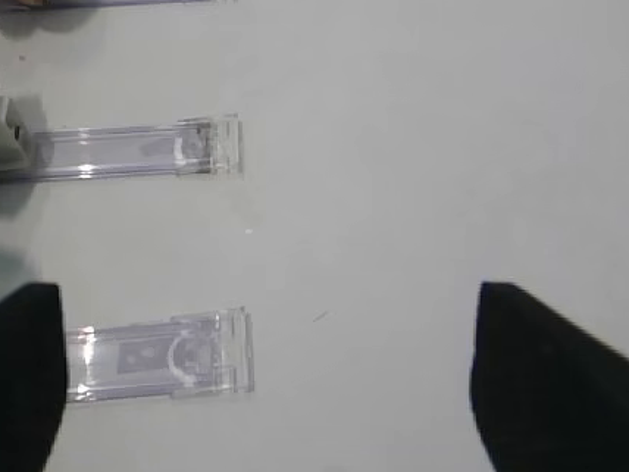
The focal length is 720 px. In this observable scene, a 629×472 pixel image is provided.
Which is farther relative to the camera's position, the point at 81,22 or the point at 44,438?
the point at 81,22

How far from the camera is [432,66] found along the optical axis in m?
0.43

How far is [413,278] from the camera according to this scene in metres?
0.35

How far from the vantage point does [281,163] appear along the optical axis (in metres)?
0.38

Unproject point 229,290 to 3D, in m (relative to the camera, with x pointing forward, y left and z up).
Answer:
(0.340, 0.040, -0.026)

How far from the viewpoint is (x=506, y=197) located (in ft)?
1.26

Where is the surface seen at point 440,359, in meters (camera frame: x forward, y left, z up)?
(0.329, -0.055, -0.054)

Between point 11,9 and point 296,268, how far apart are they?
0.841 feet

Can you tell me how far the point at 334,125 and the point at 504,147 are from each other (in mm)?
94

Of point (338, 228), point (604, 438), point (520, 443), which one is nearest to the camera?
point (604, 438)

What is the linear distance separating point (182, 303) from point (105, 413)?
0.194 ft

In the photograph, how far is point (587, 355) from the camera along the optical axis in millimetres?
96

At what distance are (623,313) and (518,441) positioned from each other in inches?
10.51

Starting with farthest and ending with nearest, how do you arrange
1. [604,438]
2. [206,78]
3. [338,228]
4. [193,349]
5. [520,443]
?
[206,78] > [338,228] > [193,349] > [520,443] > [604,438]

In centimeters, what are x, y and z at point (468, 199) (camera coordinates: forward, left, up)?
(38.0, -8.0, 1.9)

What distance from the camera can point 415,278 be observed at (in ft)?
1.15

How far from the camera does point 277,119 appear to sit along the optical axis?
1.320ft

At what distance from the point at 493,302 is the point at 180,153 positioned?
0.29 m

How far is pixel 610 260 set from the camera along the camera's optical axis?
0.36m

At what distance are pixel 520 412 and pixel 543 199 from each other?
29.4 cm

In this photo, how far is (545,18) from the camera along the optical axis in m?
0.47

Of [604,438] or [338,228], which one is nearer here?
[604,438]
